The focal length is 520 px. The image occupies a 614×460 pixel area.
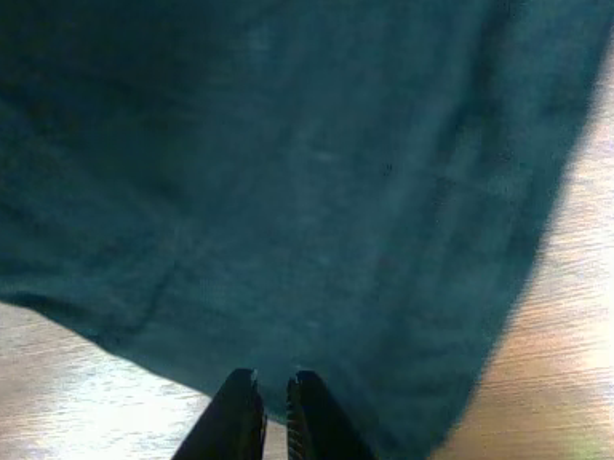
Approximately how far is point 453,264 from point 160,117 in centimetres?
11.3

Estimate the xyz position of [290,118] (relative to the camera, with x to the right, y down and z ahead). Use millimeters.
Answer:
(-6, -37, 171)

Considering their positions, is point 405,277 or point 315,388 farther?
point 405,277

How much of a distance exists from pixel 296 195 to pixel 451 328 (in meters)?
0.071

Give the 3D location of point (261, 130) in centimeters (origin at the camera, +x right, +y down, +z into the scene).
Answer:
(-1.6, -3.4, 17.4)

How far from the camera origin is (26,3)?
0.176 m

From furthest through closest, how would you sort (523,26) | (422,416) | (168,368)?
(168,368) > (422,416) > (523,26)

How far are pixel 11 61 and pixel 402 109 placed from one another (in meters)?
0.145

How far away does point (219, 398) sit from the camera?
3.15 inches

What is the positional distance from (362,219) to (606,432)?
11.1 cm

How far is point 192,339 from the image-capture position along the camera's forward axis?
212 mm

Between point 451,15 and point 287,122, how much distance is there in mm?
59

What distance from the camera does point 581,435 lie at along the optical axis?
189 mm

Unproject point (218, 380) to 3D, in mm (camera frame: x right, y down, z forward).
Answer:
(-37, 63, 217)

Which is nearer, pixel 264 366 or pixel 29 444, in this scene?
pixel 264 366

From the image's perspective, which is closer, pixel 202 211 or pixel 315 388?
pixel 315 388

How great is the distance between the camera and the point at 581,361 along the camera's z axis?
0.179 metres

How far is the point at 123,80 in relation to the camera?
17.8cm

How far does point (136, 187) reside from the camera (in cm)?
19.3

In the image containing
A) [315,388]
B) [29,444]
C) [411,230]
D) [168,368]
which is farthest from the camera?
[29,444]

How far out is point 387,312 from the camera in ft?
0.619

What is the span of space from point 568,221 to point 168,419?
0.181 meters

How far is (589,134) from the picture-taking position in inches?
6.04
